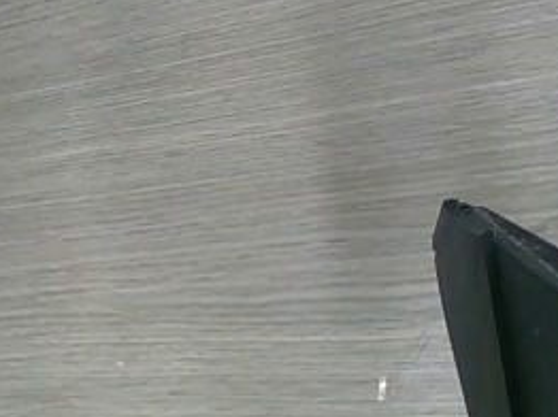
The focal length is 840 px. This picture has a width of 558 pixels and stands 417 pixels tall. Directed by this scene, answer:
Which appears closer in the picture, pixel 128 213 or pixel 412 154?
pixel 412 154

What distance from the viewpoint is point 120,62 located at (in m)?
0.35

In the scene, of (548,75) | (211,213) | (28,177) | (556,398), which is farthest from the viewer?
(28,177)

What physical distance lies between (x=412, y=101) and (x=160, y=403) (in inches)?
6.23

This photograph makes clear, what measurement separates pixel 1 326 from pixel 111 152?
96mm

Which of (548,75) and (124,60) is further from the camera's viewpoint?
(124,60)

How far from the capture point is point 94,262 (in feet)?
1.17

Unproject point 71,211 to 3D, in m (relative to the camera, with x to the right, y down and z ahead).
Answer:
(-0.091, 0.001, 0.360)

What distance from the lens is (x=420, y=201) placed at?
0.31 metres

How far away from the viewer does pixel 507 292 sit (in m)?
0.12

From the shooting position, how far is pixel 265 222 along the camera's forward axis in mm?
330

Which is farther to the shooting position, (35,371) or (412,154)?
(35,371)

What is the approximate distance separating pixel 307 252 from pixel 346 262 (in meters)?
0.01

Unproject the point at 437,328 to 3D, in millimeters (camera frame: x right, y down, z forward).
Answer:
(56, 42, 309)

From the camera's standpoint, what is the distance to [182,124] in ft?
1.12

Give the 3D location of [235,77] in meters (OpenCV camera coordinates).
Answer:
(-0.018, -0.053, 0.333)

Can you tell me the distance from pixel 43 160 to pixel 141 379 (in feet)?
0.34

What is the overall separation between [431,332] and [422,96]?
0.09 meters

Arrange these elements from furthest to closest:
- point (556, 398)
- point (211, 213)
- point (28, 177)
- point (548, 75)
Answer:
point (28, 177)
point (211, 213)
point (548, 75)
point (556, 398)

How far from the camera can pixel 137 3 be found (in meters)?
0.35

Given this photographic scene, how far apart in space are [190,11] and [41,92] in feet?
0.26

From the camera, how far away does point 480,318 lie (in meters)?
0.14

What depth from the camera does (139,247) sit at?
0.35 metres
